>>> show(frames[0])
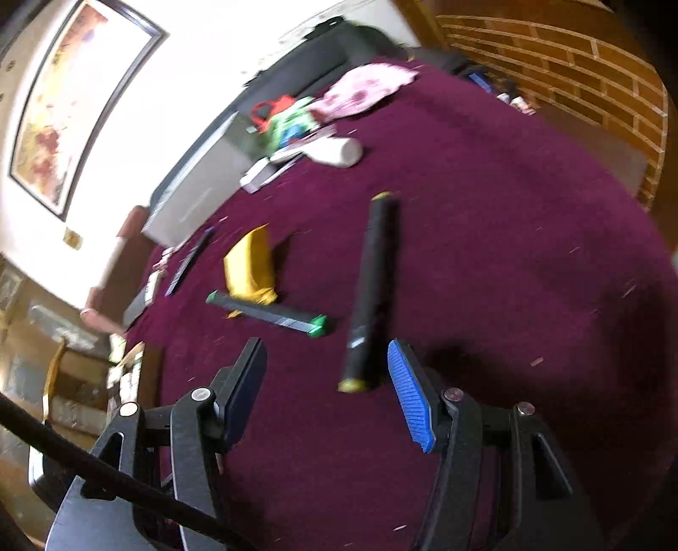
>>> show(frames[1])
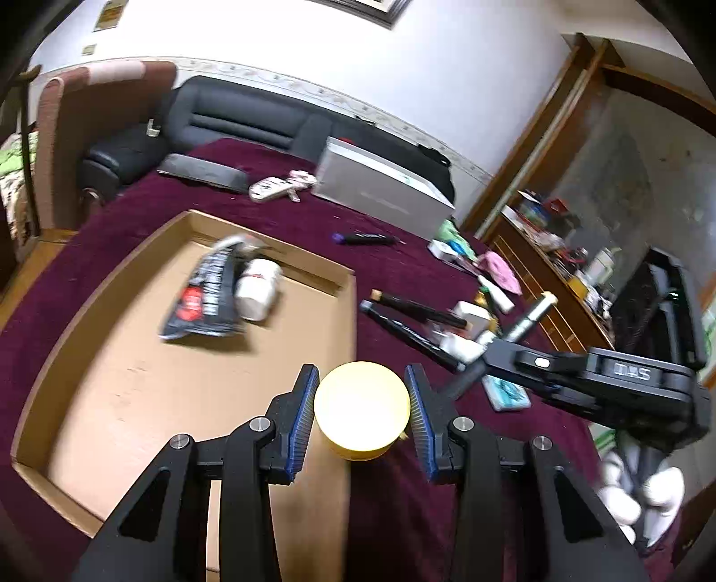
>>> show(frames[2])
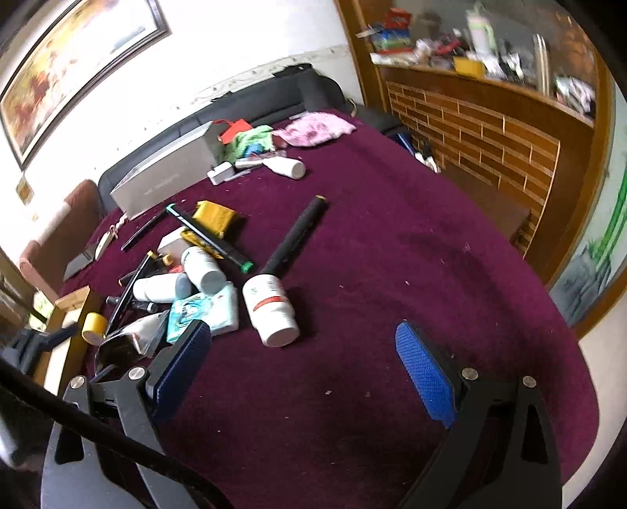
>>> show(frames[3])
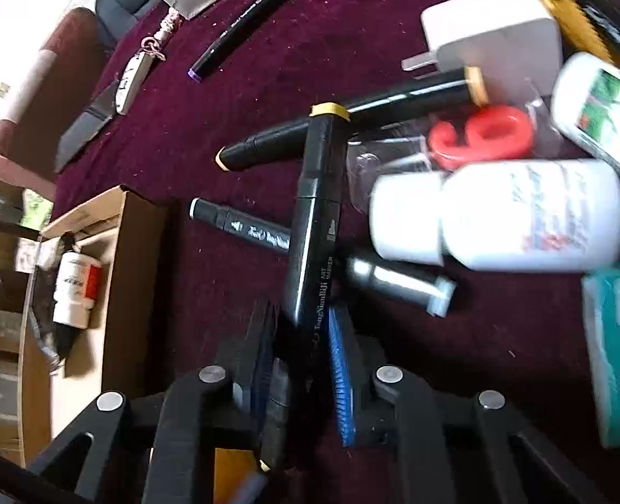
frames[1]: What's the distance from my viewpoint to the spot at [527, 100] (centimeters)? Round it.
About 131 cm.
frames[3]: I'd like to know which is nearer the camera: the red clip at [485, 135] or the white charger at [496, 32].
The white charger.
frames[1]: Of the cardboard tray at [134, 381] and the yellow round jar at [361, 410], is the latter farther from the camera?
No.
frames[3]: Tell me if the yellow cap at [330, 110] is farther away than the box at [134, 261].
No.
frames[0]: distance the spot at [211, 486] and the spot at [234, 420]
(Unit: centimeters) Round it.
About 3 cm.
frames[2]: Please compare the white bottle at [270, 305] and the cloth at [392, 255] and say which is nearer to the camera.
The white bottle.
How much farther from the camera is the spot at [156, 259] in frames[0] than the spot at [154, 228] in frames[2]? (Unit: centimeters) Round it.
22 cm.
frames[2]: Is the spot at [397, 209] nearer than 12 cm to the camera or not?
No.
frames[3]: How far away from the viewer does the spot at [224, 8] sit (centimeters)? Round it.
About 27 cm.
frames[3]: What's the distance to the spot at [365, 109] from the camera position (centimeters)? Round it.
About 12 cm.
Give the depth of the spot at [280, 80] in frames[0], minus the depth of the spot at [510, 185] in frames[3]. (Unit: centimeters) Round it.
99 cm.
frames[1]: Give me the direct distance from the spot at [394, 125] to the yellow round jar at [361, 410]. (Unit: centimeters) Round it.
About 179 cm.
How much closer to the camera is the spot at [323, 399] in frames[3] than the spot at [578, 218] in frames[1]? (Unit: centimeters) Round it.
100 cm.
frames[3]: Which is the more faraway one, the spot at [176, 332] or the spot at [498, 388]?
The spot at [176, 332].
